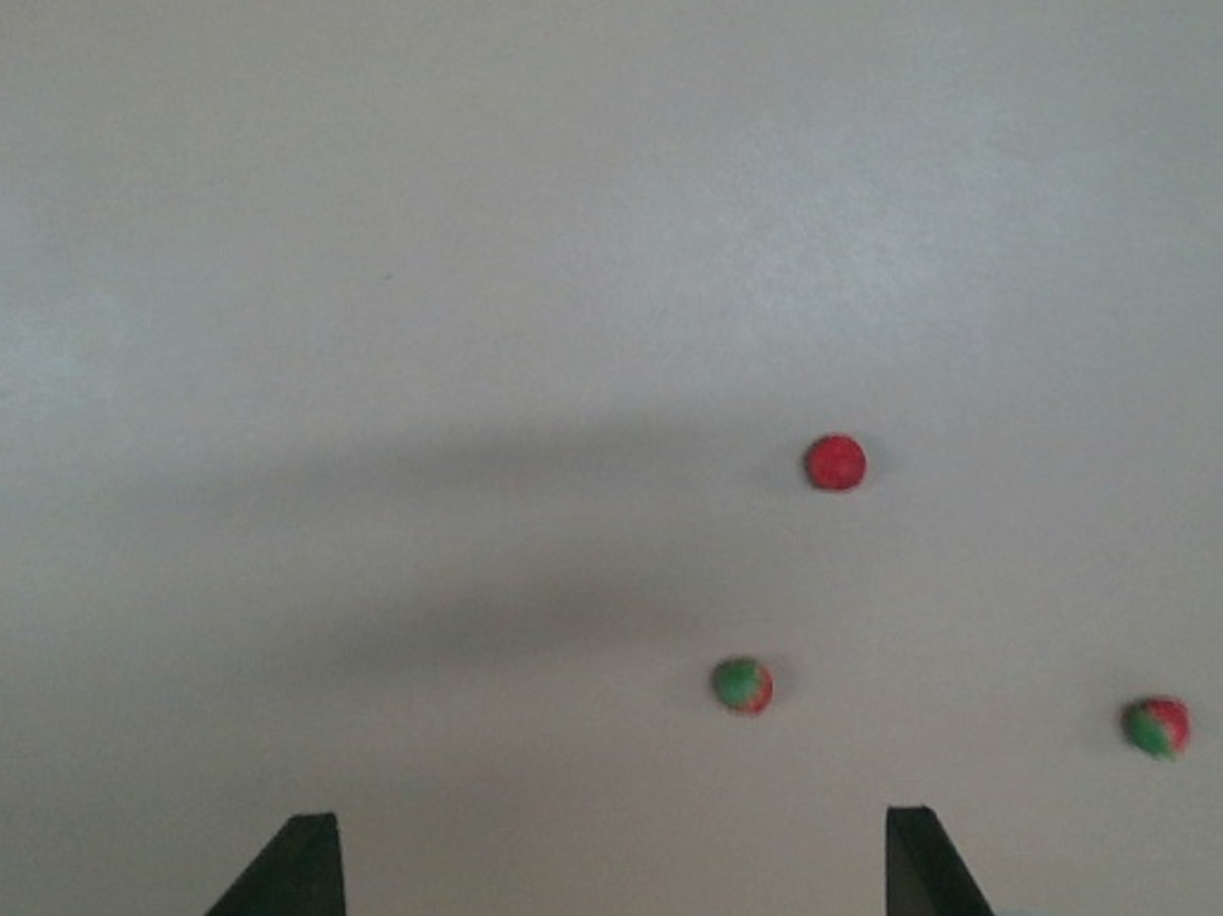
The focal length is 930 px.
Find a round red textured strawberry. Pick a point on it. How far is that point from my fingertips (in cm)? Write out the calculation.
Where the fingertips would meet: pixel (615, 824), depth ~ 16.4 cm
Round red textured strawberry: pixel (1155, 721), depth ~ 52.5 cm
Ahead = object depth - fingertip depth = 52.5 - 16.4 = 36.1 cm
Right of the fingertips ~ 28.5 cm
Down from the fingertips ~ 7.4 cm
Distance = sqrt(ahead**2 + right**2 + down**2) = sqrt(36.1**2 + 28.5**2 + 7.4**2) = 46.6 cm
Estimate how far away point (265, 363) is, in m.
0.526
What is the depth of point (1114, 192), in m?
0.493
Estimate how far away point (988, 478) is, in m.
0.523
